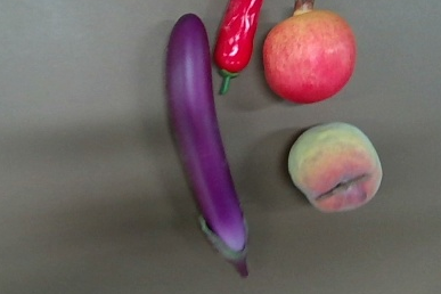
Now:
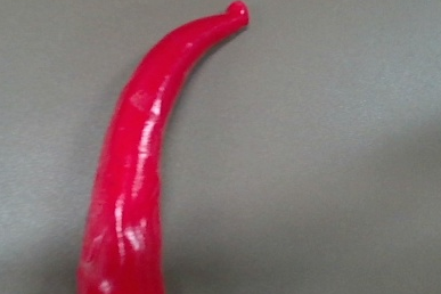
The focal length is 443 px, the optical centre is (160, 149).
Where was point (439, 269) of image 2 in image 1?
[366, 73]
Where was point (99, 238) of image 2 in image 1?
[234, 18]
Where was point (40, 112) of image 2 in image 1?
out of view
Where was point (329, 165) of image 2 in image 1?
[334, 13]
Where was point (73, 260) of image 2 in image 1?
[214, 27]
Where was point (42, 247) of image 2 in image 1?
[203, 18]
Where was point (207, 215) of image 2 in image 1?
[274, 22]
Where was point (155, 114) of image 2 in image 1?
out of view
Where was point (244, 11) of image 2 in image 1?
out of view
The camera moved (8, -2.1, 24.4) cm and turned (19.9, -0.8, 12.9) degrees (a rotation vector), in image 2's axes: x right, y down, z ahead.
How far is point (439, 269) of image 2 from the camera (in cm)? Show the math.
Match in image 1: (366, 73)
Lens distortion: small
With the camera's turn undone = (366, 73) rotated by (-19.9, 0.8, -12.9) degrees = (365, 182)
Shift in y = 182 − 269 = -87 px
Pixels from centre = 182 − 149 = 33 px
Depth = (focal length × move down − pixels from centre × move ahead) / shift = (443 × (-2.1) − 33 × 24.4) / (-87) = (-930.3 − 805.2) / (-87) = -1735.5 / (-87) = 19.9 cm
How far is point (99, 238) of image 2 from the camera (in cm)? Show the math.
Match in image 1: (234, 18)
Lens distortion: small
With the camera's turn undone = (234, 18) rotated by (-19.9, 0.8, -12.9) degrees = (224, 161)
Shift in x = 224 − 99 = 125 px
Pixels from centre = 224 − 160 = 64 px
Depth = (focal length × move right − pixels from centre × move ahead) / shift = (443 × 8 − 64 × 24.4) / 125 = (3544 − 1561.6) / 125 = 1982.4 / 125 = 15.9 cm
